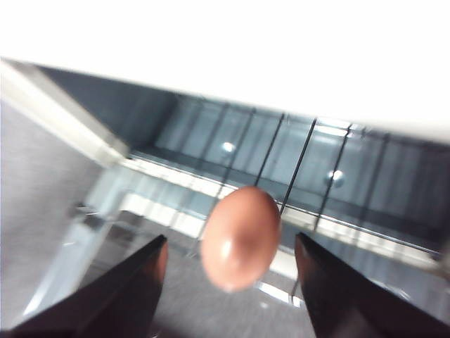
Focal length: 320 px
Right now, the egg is five centimetres from the gripper tips.
